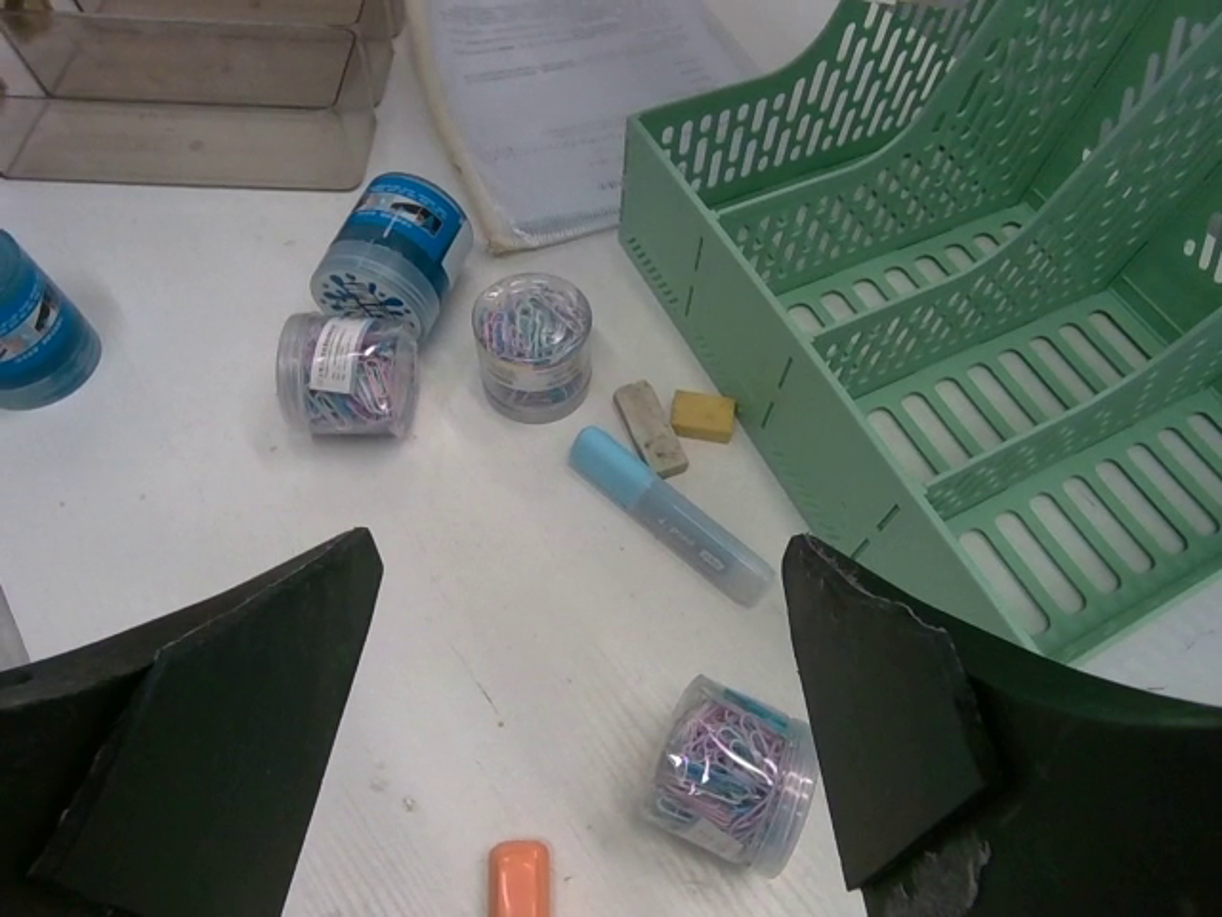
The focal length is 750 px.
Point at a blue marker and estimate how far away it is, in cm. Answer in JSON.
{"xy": [600, 459], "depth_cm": 36.9}
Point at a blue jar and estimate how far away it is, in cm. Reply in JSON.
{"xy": [396, 256], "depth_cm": 37.1}
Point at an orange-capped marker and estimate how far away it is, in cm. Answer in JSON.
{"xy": [520, 864], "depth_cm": 28.6}
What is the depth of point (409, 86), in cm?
52.6
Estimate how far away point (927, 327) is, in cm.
37.6
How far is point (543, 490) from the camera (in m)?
0.380
